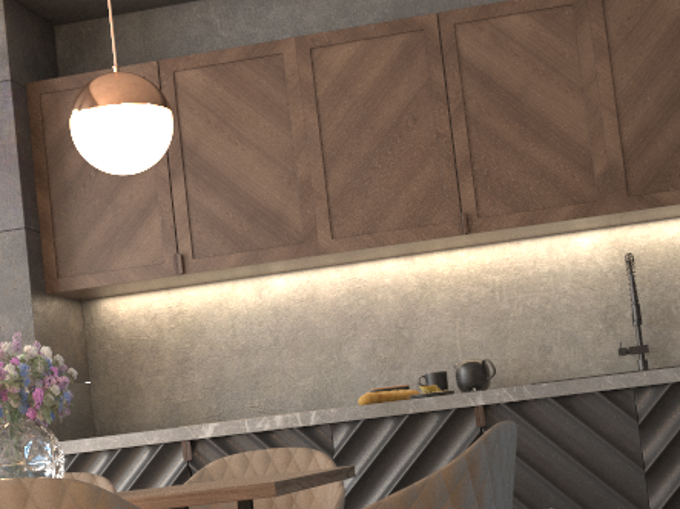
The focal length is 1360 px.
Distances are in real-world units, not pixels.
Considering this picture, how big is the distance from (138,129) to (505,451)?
1107 millimetres

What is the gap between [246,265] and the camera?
530cm

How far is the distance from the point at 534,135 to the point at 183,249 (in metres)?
1.44

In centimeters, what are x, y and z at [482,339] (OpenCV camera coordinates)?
(57, 34, 542)

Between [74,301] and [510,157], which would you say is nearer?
[510,157]

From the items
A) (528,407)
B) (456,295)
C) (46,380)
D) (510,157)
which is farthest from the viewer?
(456,295)

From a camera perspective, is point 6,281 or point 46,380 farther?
point 6,281

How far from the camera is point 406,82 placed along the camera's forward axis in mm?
5245

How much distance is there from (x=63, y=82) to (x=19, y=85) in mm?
175

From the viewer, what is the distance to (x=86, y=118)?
3.13 meters

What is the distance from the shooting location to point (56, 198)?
5.50m

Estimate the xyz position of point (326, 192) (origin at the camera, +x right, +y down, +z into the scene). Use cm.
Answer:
(-5, -24, 526)

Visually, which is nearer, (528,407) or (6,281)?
(528,407)

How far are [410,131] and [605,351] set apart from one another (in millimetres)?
1160

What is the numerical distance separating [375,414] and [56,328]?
1449mm

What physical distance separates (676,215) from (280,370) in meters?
1.71

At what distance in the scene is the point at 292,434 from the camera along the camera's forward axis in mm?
4961

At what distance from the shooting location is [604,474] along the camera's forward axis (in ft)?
15.4

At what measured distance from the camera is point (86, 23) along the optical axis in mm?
5934

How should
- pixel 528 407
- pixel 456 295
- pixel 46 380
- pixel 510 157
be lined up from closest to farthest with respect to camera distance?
1. pixel 46 380
2. pixel 528 407
3. pixel 510 157
4. pixel 456 295

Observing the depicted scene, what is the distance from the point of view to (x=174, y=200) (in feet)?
17.7

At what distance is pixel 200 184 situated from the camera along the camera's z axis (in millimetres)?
5379

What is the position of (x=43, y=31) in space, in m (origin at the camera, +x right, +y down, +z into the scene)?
(-1.25, -0.94, 5.85)
